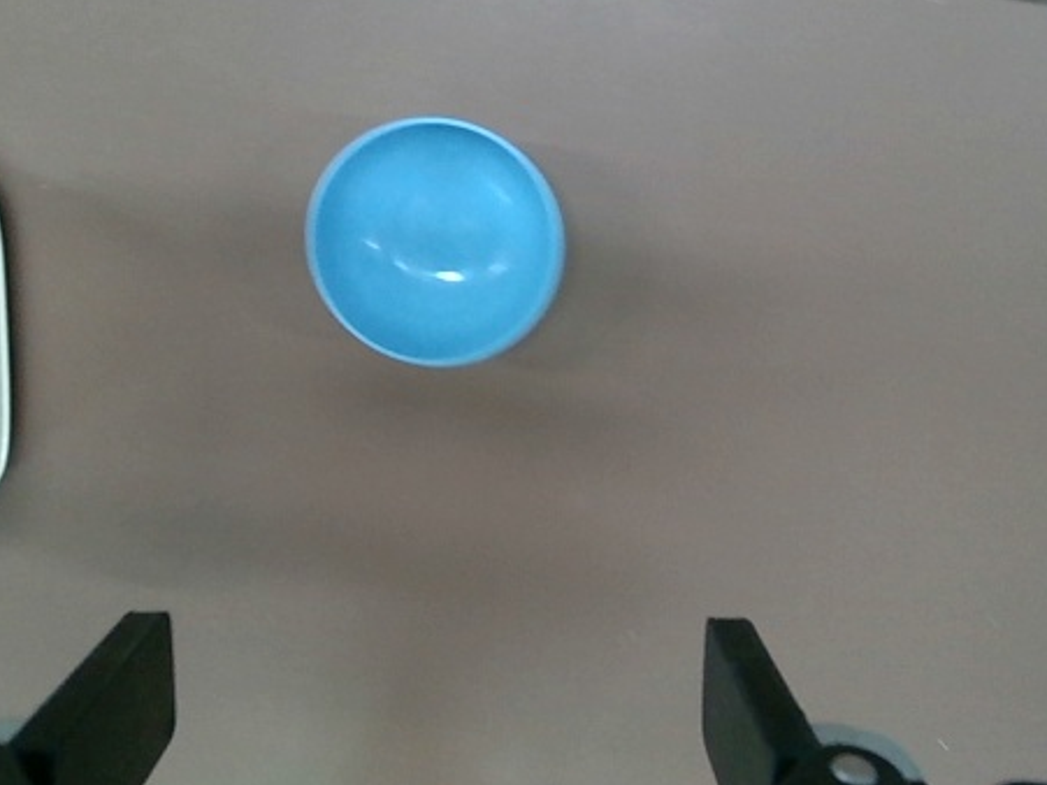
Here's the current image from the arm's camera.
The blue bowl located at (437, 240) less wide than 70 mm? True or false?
False.
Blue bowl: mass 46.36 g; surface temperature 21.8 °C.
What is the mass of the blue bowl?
The blue bowl has a mass of 46.36 g.
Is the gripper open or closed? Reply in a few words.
It is open.
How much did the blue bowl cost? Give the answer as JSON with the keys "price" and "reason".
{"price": null, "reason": "The photo does not show what the bowl cost."}
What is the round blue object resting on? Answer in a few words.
A plain brownish-grey surface.
